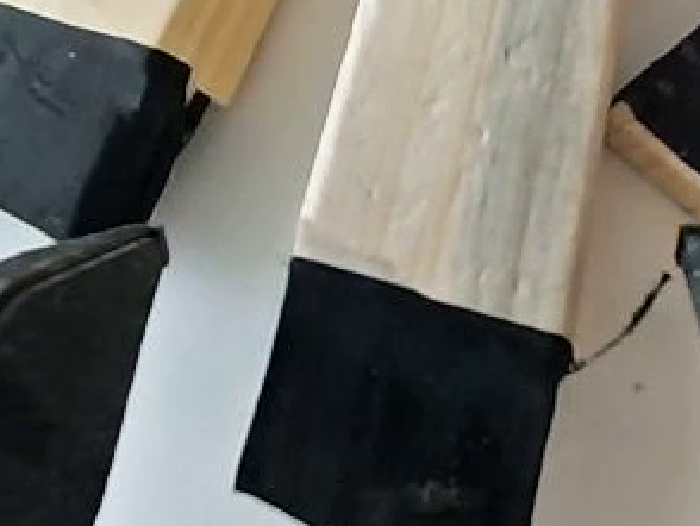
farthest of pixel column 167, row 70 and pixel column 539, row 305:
pixel column 167, row 70
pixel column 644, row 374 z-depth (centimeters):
9.4
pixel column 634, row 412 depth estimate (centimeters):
9.3
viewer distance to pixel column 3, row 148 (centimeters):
11.0
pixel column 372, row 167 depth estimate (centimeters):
9.3
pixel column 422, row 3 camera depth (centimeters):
9.7
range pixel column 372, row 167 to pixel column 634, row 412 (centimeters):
4.7
